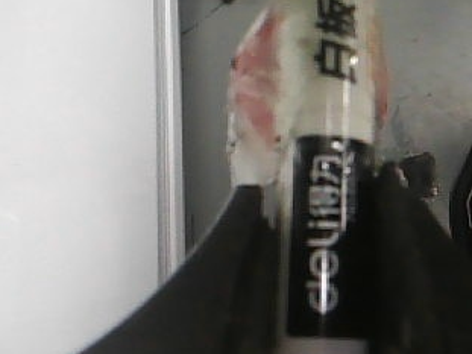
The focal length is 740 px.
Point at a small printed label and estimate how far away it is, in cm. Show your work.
Location: (331, 166)
Edges: (327, 335), (332, 138)
Apparent size = √((332 − 327)² + (335 − 138)²) = 197 px
True size ≈ 2.8 cm
Distance from the camera = focal length × true size ÷ apparent size = 740 × 2.8 ÷ 197 = 10.5 cm
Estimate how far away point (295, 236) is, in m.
0.109
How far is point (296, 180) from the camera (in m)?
0.112
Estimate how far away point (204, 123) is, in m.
1.142
